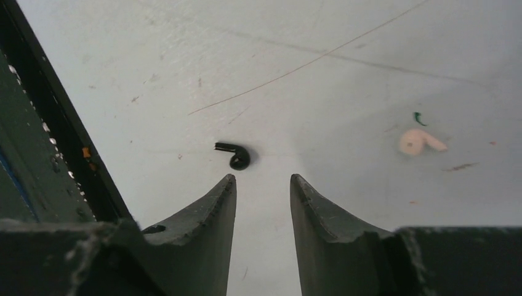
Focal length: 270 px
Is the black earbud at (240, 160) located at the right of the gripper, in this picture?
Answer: No.
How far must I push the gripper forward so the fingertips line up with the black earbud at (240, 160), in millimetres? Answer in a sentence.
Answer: Only counting the approach direction, the black earbud at (240, 160) is forward of the fingertip plane by 42 mm.
